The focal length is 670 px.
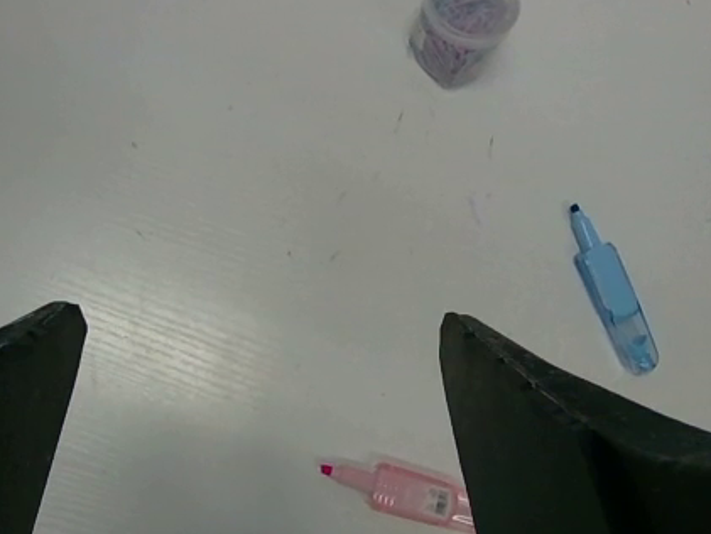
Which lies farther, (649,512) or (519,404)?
(519,404)

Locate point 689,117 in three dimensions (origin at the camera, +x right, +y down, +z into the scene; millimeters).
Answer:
(237, -107, 495)

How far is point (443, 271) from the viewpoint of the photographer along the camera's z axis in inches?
16.76

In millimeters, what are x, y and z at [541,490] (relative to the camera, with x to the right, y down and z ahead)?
(25, 31, 95)

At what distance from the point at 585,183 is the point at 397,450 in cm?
21.9

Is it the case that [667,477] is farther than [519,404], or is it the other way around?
[519,404]

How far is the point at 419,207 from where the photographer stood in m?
0.431

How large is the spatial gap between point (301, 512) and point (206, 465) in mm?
60

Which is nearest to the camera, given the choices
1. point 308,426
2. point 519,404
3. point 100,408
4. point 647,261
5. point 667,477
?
point 667,477

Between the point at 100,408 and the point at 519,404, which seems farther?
the point at 100,408

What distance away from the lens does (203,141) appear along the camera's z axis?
40.6 centimetres

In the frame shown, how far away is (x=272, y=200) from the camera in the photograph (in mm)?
409

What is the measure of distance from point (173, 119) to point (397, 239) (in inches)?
6.30

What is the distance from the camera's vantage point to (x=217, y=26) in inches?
16.69

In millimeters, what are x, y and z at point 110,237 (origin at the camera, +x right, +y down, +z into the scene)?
(-145, -18, 381)

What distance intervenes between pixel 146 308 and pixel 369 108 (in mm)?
192

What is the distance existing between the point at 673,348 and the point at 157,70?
0.378 m

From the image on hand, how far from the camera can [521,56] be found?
18.63 inches

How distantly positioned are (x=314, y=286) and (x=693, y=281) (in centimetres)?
25.7

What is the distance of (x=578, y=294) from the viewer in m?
0.445

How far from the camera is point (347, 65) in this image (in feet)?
1.444

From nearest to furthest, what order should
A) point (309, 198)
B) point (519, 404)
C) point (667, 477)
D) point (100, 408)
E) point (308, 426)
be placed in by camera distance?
1. point (667, 477)
2. point (519, 404)
3. point (100, 408)
4. point (308, 426)
5. point (309, 198)

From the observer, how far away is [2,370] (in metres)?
0.105
